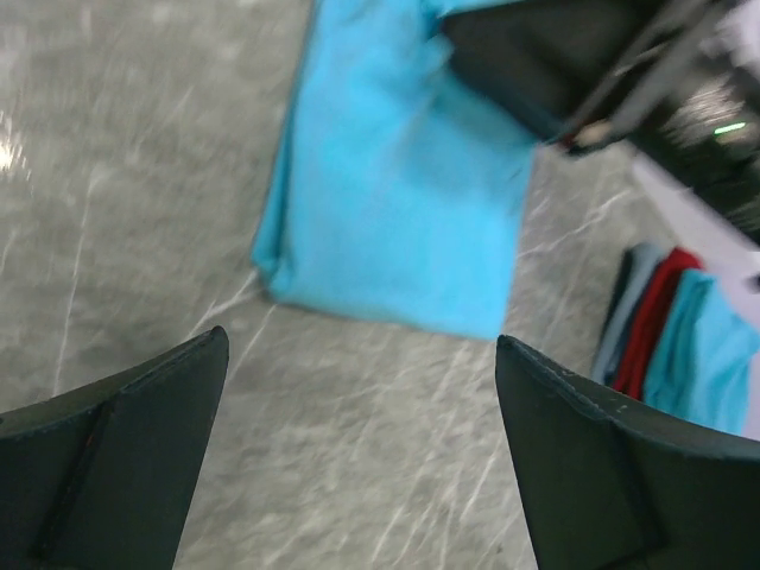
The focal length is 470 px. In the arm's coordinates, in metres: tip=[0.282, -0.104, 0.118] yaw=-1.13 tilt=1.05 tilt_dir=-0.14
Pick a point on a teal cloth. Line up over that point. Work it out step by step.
Teal cloth: pixel (392, 220)
Going straight down, the gripper lands at: (217, 312)
Error right in the image ≈ 0.108 m
Error up in the image ≈ 0.050 m
Image right, in the arm's axes = (cos(yaw), sin(yaw)) = (cos(-1.13), sin(-1.13)) = (0.427, -0.904)
Image up, in the arm's axes = (-sin(yaw), cos(yaw)) = (0.904, 0.427)
Move = error right · image right + error up · image up = 0.108 · (0.427, -0.904) + 0.050 · (0.904, 0.427) = (0.091, -0.076) m
Goal = tip + move = (0.282, -0.104) + (0.091, -0.076) = (0.373, -0.180) m
Distance to move = √(0.091² + (-0.076)²) = 0.119 m
Already lined up (within 0.02 m)? 0.119 ≥ 0.02, so no
